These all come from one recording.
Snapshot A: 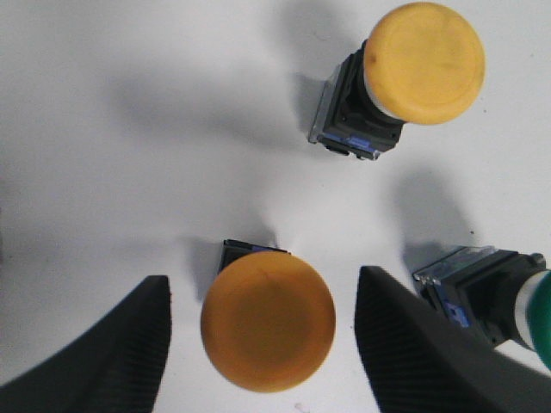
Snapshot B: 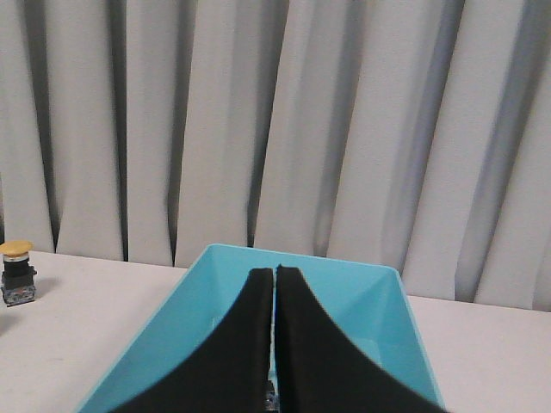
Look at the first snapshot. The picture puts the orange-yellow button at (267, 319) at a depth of 120 millimetres.
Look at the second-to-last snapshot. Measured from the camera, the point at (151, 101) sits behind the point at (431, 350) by 122 millimetres.
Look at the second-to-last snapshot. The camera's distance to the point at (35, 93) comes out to 194 millimetres.
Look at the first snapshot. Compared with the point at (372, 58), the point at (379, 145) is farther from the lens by 38 millimetres.
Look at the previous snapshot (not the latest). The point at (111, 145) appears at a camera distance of 197 millimetres.
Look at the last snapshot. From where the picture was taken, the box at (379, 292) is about 532 millimetres away.
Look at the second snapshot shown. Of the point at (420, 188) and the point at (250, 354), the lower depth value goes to the point at (250, 354).
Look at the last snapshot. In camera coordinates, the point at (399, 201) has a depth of 640 millimetres.
